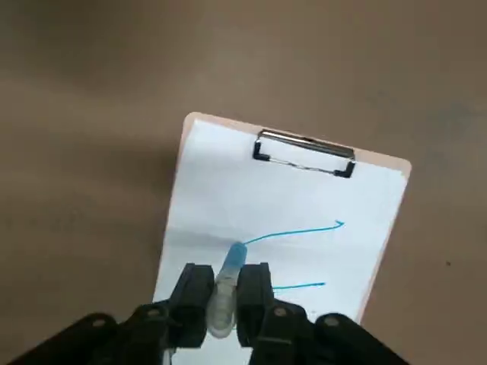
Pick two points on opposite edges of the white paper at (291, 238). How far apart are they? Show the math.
Physical size ≈ 21.7 cm
Edge pixels: (170, 208), (378, 261)
Size in pixels = sqrt((378 - 170)^2 + (261 - 208)^2) = 215 px
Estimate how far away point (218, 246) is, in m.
0.277
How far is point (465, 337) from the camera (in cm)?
34.8
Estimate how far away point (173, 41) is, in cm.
24.0
